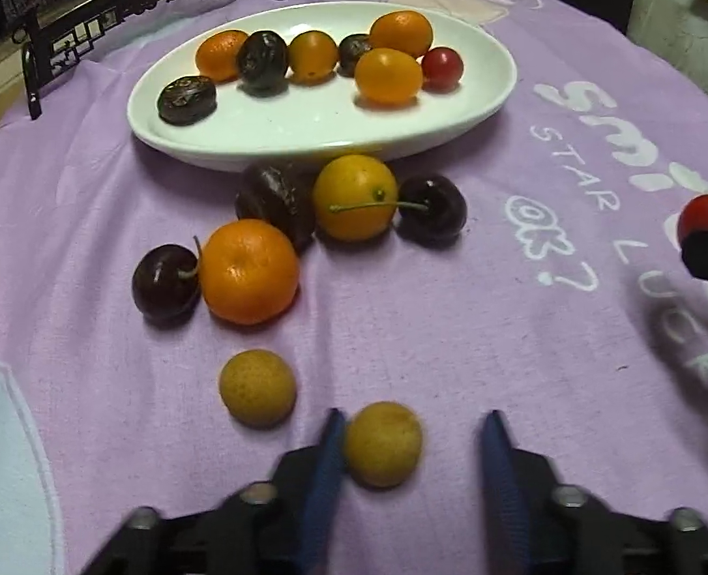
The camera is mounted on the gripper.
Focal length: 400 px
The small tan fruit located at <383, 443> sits 0.102 m from the camera.
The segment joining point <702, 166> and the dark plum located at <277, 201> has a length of 0.303 m.
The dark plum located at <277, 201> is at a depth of 0.146 m.
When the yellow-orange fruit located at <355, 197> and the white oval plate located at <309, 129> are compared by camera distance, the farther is the white oval plate.
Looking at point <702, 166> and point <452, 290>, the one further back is point <702, 166>.
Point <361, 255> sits 0.168 m from the camera.
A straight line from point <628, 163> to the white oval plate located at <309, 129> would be 0.202 m long.
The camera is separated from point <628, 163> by 0.208 m.
